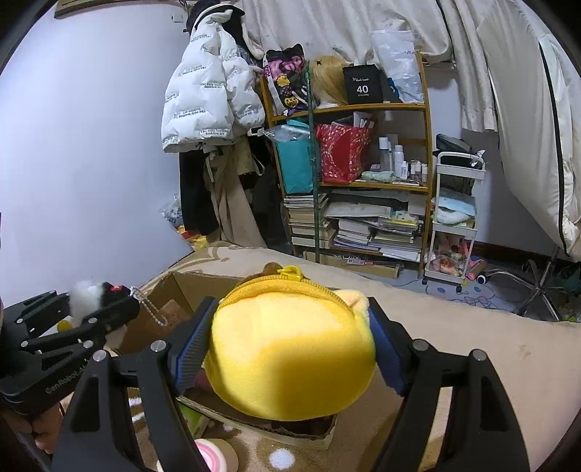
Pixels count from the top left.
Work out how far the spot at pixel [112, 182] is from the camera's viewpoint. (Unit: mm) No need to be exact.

877

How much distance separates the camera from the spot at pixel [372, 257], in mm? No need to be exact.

1038

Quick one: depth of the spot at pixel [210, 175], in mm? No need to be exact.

1006

